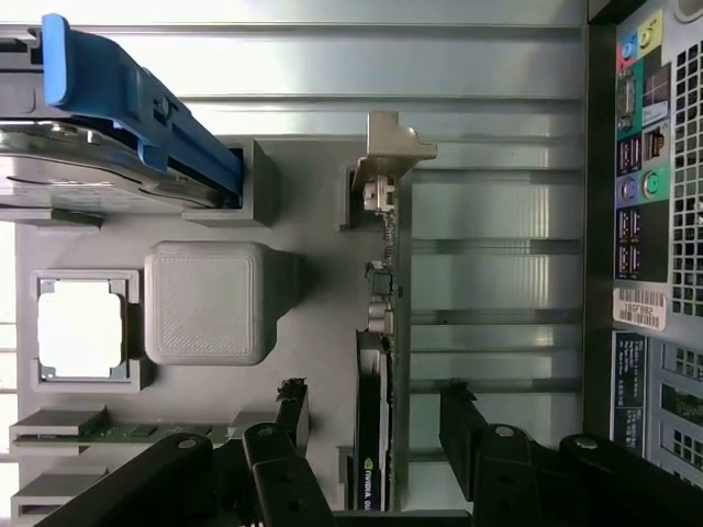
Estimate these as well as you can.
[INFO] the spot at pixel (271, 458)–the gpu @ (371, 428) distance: 7.6 cm.
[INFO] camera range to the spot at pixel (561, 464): 10.0 cm.
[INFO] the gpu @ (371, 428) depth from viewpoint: 16.4 cm.
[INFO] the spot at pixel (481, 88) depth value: 23.8 cm.
